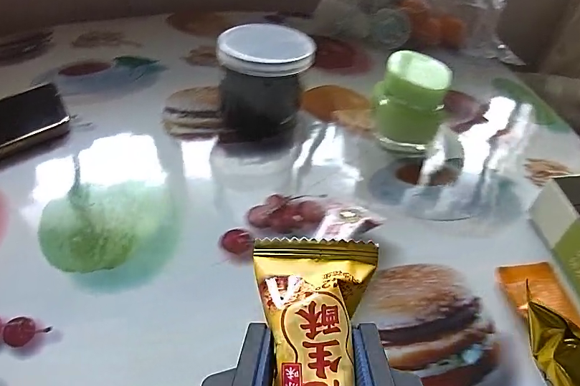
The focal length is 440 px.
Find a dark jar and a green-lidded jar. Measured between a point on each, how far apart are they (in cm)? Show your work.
Dark jar: at (264, 60), depth: about 28.2 cm
Green-lidded jar: at (408, 99), depth: about 29.8 cm
Difference across the image: about 10.2 cm
Depth difference = 29.8 - 28.2 = 1.6 cm
Distance = sqrt(difference across the image^2 + depth difference^2) = sqrt(10.2^2 + 1.6^2) = 10.3 cm
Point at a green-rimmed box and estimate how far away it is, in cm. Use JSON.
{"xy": [559, 215], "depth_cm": 26.9}
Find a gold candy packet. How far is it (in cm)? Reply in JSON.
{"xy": [312, 283], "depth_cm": 12.3}
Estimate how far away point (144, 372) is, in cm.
18.7
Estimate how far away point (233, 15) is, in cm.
46.6
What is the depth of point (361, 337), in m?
0.112
